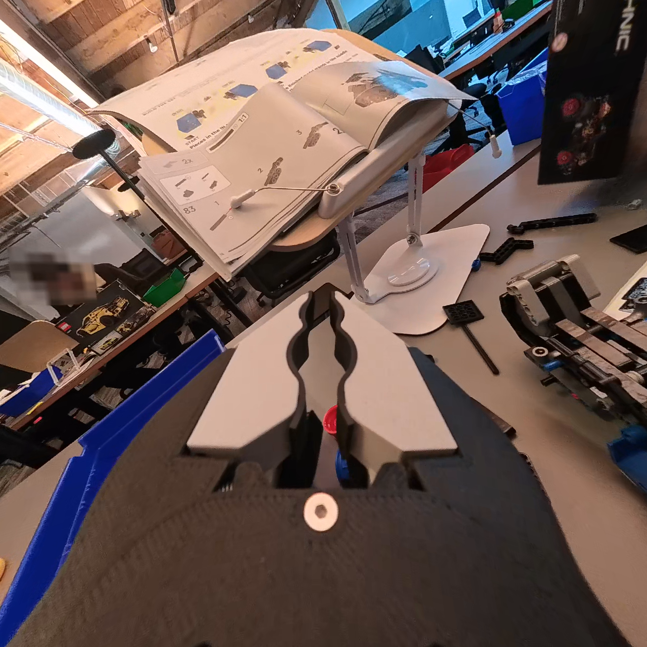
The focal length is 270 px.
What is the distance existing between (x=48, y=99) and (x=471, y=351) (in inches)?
192.53

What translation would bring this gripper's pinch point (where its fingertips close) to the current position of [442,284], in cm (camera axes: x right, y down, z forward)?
(15.2, -3.5, 19.4)

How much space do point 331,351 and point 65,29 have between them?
575.2 cm

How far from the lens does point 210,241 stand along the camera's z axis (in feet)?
0.767

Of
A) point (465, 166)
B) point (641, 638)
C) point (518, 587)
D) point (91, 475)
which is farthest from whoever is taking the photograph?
point (465, 166)

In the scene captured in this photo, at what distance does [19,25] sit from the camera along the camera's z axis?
92.16 inches

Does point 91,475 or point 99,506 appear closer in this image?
point 99,506

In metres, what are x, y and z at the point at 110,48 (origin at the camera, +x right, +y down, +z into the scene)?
(-2.957, -3.823, 3.772)

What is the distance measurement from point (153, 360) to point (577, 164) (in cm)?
269.4

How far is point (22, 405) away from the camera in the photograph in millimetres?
1572

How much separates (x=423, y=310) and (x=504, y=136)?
22.42 inches

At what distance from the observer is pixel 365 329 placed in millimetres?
104

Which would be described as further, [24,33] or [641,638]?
[24,33]

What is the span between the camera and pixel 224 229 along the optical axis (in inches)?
9.48

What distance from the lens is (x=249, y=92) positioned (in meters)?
0.312

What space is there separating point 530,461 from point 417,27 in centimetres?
729.3

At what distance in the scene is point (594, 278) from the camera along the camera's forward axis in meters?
0.246

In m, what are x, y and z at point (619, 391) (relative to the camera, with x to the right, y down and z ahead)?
(0.147, 0.034, 0.135)

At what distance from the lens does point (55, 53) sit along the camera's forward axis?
9.510 feet

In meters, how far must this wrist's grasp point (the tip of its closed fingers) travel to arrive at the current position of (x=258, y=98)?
0.250

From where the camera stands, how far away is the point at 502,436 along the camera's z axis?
0.066 metres

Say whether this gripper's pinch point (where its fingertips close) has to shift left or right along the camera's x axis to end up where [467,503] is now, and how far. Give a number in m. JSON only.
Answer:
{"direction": "right", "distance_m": 0.029}

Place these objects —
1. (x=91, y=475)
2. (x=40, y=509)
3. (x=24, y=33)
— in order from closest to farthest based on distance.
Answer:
(x=91, y=475) < (x=40, y=509) < (x=24, y=33)

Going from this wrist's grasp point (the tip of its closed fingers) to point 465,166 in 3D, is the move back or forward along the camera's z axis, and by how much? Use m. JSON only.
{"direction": "forward", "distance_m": 0.453}

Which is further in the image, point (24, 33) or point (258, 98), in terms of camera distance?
point (24, 33)

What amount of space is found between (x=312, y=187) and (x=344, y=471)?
248 mm

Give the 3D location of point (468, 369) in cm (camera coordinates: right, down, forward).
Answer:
(13.2, 4.2, 24.7)
